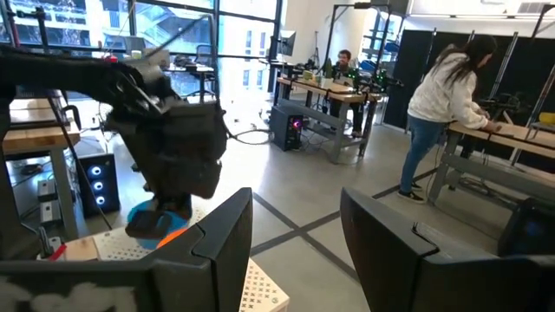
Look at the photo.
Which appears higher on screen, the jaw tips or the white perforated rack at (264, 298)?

The jaw tips

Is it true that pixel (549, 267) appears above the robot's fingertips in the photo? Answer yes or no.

No

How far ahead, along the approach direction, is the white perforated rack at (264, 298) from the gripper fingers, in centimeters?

Around 24.3 cm

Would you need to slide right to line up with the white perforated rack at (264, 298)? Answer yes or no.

No

